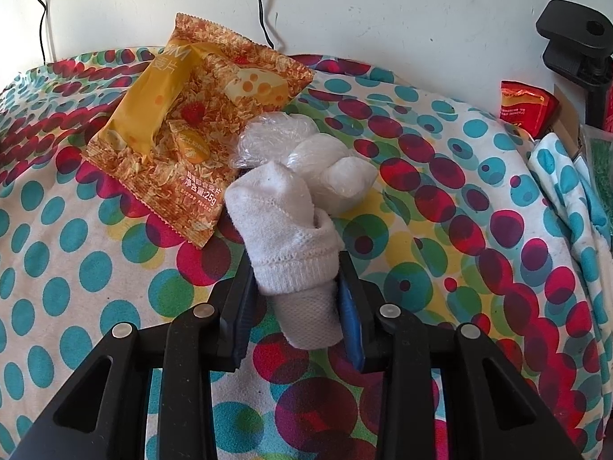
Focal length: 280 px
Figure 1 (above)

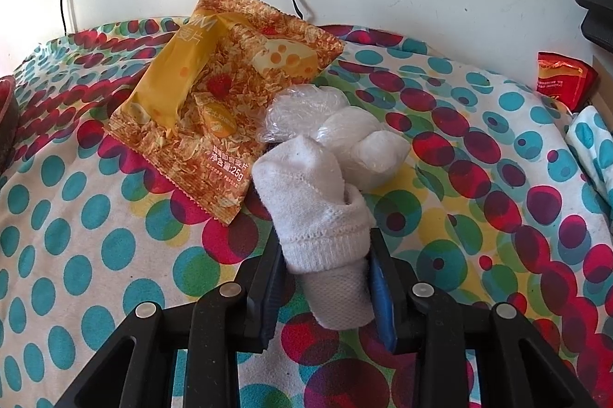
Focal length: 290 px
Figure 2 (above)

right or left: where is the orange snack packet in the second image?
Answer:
left
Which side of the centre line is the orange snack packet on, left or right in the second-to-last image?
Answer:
left
